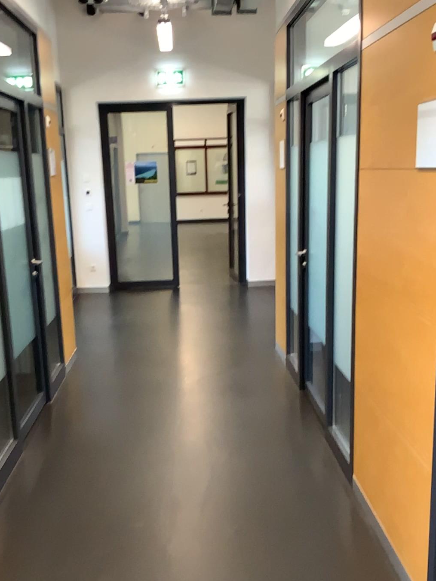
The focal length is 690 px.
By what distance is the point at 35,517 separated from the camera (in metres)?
3.21

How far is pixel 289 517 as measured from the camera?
10.4 ft

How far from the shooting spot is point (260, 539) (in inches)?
117

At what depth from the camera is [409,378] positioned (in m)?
2.48

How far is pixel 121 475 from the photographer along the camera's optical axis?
12.0 feet

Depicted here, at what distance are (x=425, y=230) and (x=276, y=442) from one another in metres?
2.07

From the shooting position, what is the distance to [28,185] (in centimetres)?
472

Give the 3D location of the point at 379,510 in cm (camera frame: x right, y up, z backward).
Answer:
(68, -93, -288)

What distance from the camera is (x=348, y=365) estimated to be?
11.3ft

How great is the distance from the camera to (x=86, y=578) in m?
2.71

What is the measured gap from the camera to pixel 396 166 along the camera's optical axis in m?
2.56

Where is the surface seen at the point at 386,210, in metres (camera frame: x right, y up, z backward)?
(0.65, 0.31, -2.70)

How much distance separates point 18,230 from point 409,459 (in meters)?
3.00

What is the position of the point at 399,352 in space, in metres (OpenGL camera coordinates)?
(0.68, -0.23, -2.58)

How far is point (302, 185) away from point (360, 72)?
72.4 inches

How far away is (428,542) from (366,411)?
80 cm
